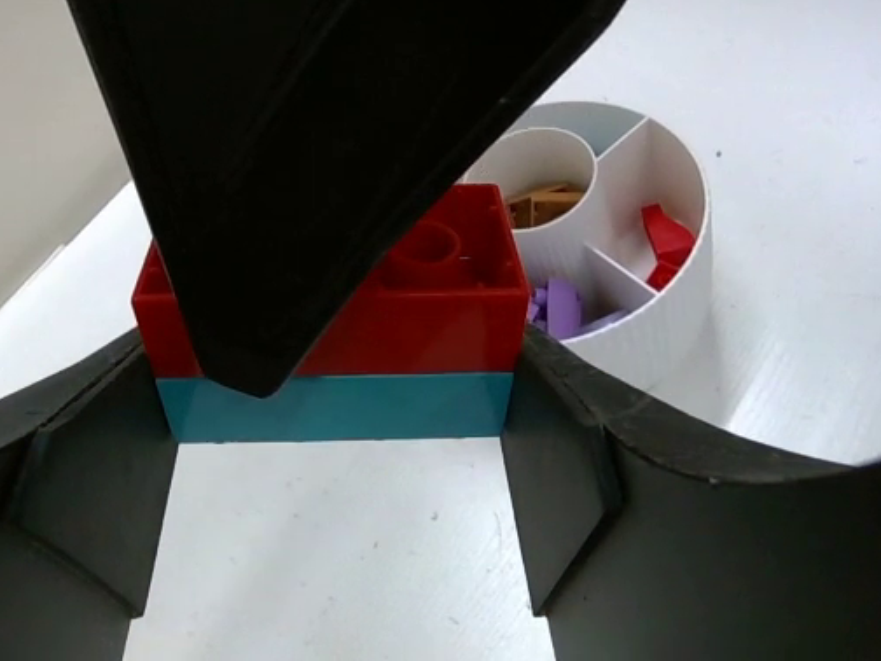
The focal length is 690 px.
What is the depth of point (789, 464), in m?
0.07
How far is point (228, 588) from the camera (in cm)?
38.0
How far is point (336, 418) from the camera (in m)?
0.13
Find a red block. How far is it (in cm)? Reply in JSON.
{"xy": [439, 306], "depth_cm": 11.2}
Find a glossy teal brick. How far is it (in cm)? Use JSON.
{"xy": [322, 408], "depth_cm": 12.4}
